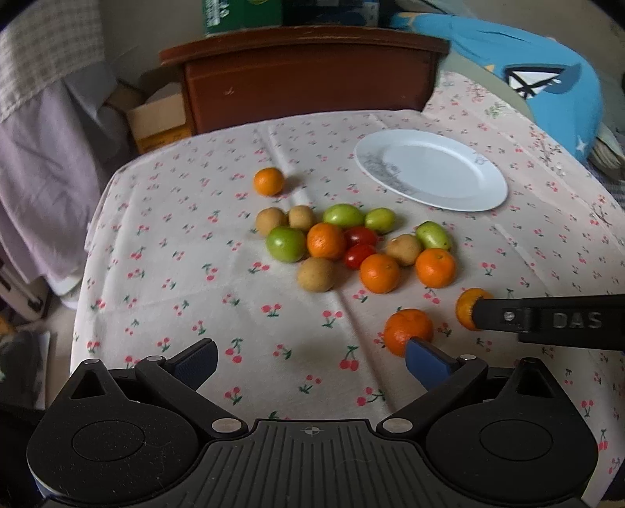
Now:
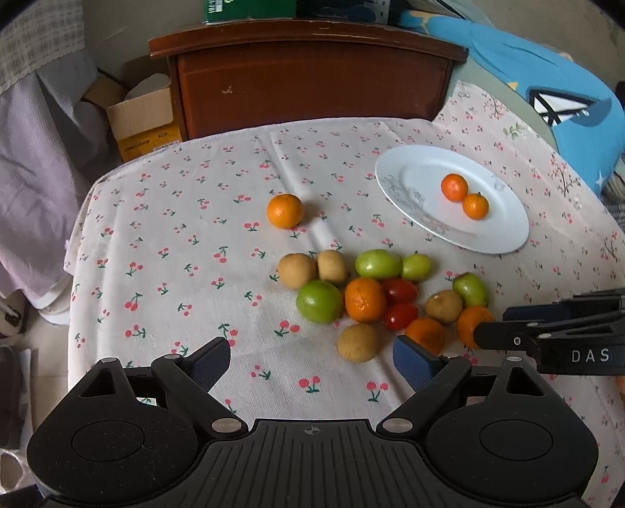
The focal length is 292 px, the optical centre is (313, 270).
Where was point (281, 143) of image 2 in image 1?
[276, 134]
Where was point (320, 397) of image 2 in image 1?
[278, 320]
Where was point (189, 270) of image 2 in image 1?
[186, 229]
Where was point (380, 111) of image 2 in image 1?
[370, 104]
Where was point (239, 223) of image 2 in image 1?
[231, 194]
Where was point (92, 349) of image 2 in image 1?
[99, 289]
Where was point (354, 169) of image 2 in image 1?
[338, 151]
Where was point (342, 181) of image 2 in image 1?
[325, 160]
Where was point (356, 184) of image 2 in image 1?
[337, 162]
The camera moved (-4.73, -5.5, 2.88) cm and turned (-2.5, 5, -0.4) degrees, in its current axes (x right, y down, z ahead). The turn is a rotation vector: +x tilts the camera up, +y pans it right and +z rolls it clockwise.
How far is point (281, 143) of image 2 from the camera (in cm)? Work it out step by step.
In image 1: (276, 134)
Lens distortion: too large to triangulate
Estimated depth ≈ 36.4 cm
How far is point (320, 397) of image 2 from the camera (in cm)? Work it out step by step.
In image 1: (278, 320)
Lens distortion: too large to triangulate
Estimated depth ≈ 17.5 cm
